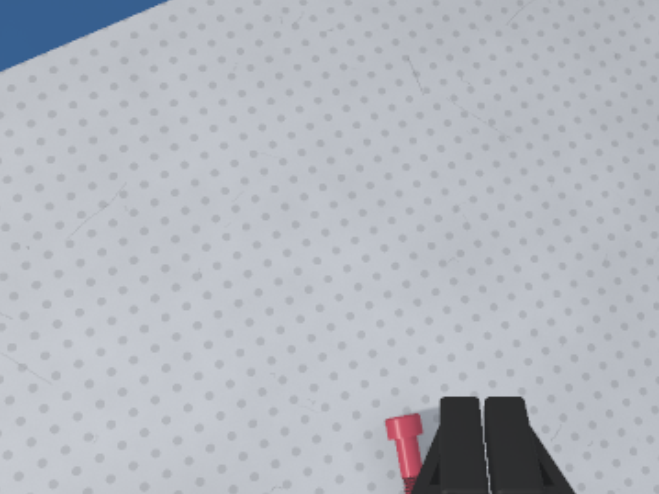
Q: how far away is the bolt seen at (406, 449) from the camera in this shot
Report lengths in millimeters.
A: approx. 231 millimeters
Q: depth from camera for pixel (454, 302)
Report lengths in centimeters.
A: approx. 26.1 centimeters
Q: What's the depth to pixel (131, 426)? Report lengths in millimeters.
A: approx. 253 millimeters
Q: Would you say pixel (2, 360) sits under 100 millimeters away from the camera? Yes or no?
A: no
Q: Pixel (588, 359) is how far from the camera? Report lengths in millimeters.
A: approx. 249 millimeters
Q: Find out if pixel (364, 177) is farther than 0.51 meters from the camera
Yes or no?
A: no
